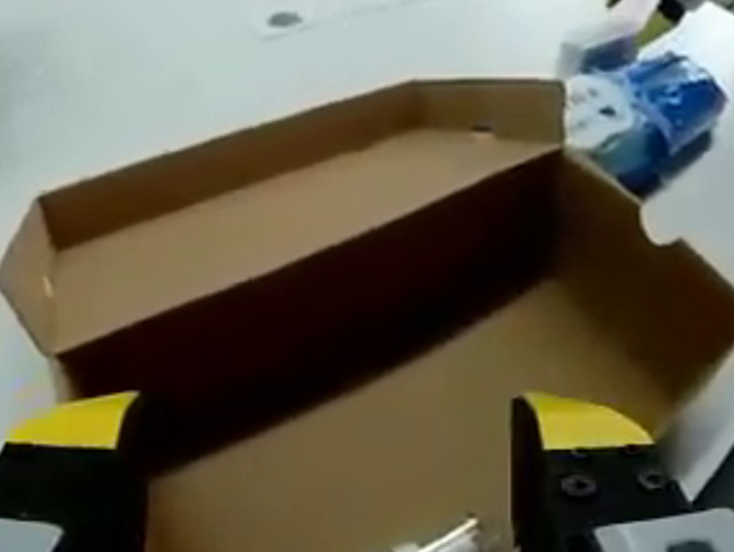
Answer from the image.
From where the camera stands, is the point at [594, 219] or the point at [637, 47] closer?
Answer: When the point at [594, 219] and the point at [637, 47] are compared by distance to the camera, the closer is the point at [594, 219].
From where the camera stands, is the point at [517, 114] or the point at [388, 252] closer?
Answer: When the point at [517, 114] and the point at [388, 252] are compared by distance to the camera, the closer is the point at [388, 252].
What is the true 3D distance from the point at [517, 114] to the point at [324, 448]? A rough figure will do.
Answer: The distance from the point at [517, 114] to the point at [324, 448] is 229 mm.
Need depth of the point at [324, 448] from the camera. A rough figure will do.
Answer: The point at [324, 448] is at a depth of 273 mm.
what depth is the point at [142, 281] at
A rough figure will do.
Answer: Seen from the camera, the point at [142, 281] lies at a depth of 253 mm.
Say how far the point at [142, 281] is from the point at [622, 219]. A rough figure will do.
Answer: The direct distance between the point at [142, 281] and the point at [622, 219] works out to 256 mm.
Estimate the distance between the camera and the point at [622, 219]. A rough figure will do.
Answer: The camera sees the point at [622, 219] at a depth of 280 mm.
How far is the point at [594, 219] from the point at [637, 47]? A rough figure will do.
Answer: A string stretched from the point at [594, 219] to the point at [637, 47] would measure 301 mm.
